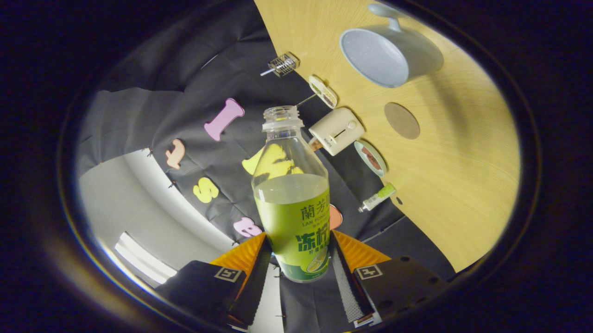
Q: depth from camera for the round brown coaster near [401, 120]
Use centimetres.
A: 29.4 centimetres
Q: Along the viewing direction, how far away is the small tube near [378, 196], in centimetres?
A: 63.7 centimetres
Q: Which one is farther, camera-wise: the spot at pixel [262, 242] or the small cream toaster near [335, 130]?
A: The small cream toaster near [335, 130]
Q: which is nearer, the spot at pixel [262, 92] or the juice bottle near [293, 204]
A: The juice bottle near [293, 204]
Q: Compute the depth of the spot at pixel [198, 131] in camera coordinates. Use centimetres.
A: 76.8 centimetres
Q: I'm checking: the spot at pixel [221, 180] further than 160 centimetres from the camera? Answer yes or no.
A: No
